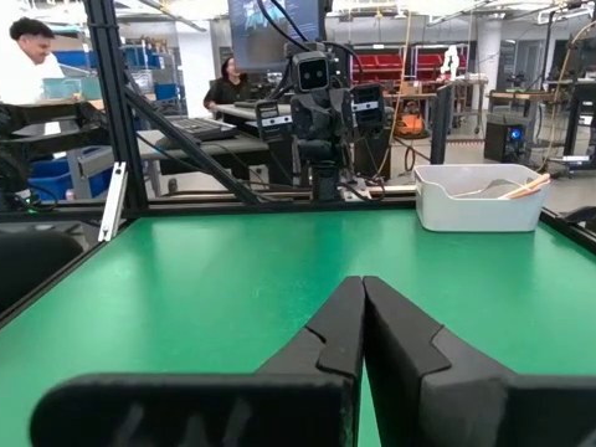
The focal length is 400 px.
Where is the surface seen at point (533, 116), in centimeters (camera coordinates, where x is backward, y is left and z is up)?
(-425.2, -259.0, 118.2)

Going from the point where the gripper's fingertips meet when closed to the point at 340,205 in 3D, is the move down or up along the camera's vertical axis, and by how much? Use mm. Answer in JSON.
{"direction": "up", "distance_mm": 53}

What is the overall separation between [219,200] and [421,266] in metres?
0.45

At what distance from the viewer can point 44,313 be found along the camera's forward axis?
0.47 meters

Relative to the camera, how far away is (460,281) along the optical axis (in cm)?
48.4

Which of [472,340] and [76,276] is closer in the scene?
[472,340]

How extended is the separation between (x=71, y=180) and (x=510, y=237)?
248.2 centimetres

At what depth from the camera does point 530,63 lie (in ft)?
14.03

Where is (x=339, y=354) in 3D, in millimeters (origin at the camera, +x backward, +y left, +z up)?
(-64, -7, -21)

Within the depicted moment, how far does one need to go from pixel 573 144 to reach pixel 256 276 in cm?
489.7

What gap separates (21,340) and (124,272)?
0.15 meters

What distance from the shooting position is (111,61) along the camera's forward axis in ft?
2.30

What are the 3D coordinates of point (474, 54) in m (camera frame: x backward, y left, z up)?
(-4.419, -2.001, 1.915)

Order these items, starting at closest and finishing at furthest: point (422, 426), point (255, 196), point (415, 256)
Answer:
point (422, 426) → point (415, 256) → point (255, 196)

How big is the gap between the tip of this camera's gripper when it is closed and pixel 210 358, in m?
0.30

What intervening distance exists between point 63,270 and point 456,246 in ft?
1.83

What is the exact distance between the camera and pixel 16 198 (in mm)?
814

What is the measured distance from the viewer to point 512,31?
428.0cm

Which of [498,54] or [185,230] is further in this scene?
[498,54]

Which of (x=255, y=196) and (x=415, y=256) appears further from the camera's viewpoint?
(x=255, y=196)

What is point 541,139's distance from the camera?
4.47 m

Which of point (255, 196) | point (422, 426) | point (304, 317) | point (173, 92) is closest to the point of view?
point (422, 426)

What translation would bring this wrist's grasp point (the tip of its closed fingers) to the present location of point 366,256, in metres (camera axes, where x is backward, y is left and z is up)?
(-0.462, -0.081, -0.028)

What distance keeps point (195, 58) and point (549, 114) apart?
3998mm

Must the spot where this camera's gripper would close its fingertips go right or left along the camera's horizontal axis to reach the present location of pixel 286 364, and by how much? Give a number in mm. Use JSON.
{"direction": "left", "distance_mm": 20}

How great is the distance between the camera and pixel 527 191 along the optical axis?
593 mm

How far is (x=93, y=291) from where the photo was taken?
518 mm
